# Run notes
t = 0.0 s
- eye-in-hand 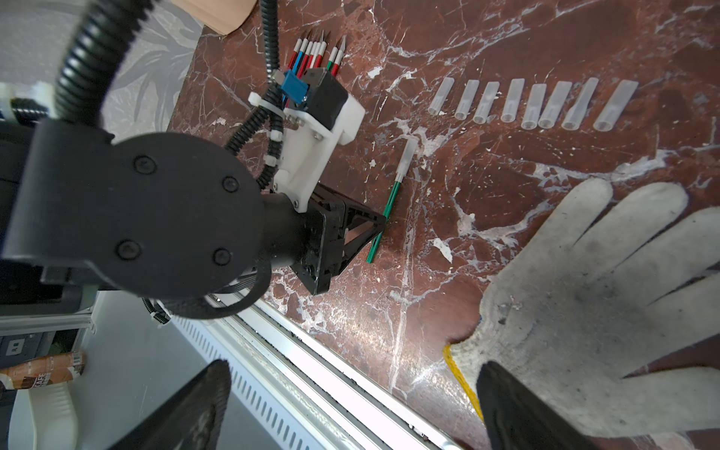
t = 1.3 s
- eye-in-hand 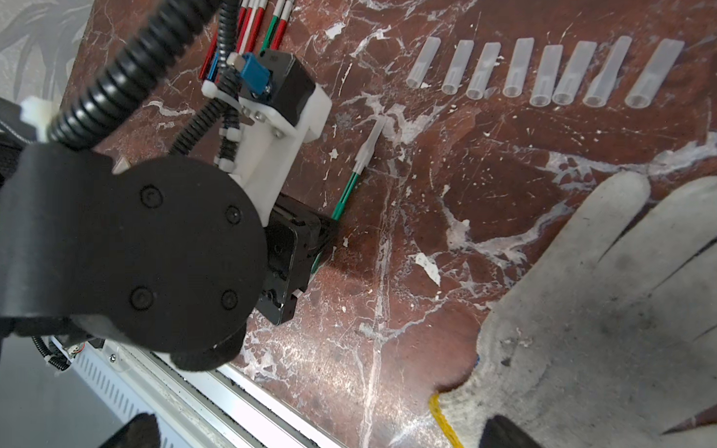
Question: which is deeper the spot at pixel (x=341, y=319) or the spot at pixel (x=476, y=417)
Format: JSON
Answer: {"answer": "spot at pixel (x=341, y=319)"}

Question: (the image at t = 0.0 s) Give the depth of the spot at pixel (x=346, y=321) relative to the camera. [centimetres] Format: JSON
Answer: {"answer_cm": 30.2}

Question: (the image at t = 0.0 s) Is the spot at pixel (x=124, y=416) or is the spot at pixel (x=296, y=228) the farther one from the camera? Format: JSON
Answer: {"answer": "spot at pixel (x=124, y=416)"}

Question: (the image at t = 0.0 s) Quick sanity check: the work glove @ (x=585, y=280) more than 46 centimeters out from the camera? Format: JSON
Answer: {"answer": false}

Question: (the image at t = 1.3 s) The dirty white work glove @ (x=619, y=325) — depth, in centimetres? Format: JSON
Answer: {"answer_cm": 21.7}

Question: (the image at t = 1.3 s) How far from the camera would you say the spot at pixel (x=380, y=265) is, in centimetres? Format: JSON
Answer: {"answer_cm": 28.1}

